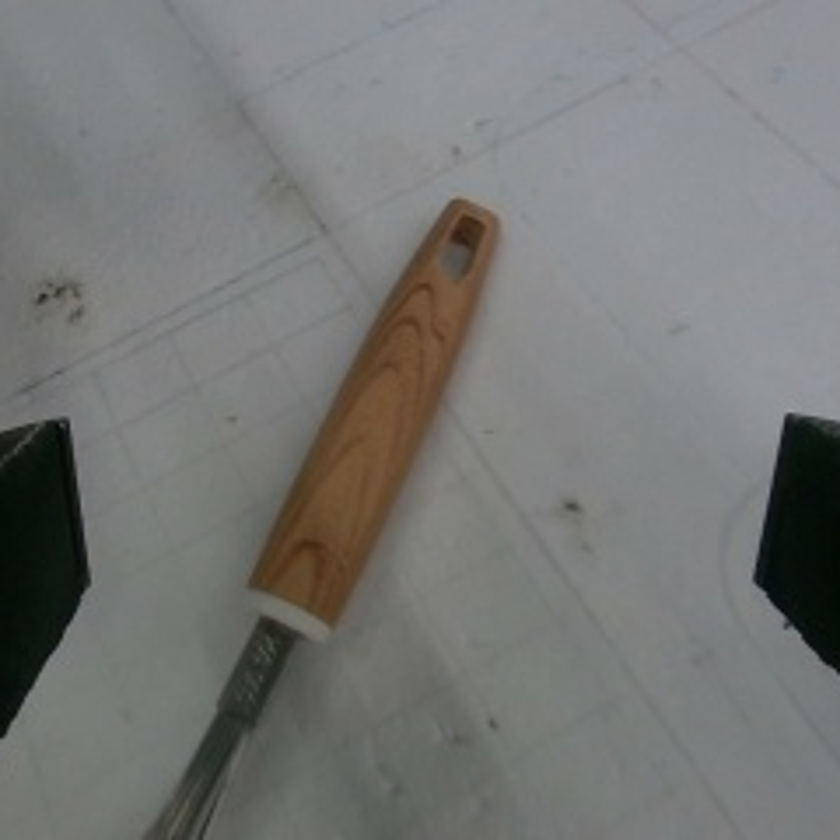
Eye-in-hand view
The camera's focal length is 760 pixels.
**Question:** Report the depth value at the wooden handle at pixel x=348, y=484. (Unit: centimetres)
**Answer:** 16.8 centimetres

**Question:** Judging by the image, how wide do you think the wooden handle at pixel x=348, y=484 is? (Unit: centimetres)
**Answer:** 2.2 centimetres

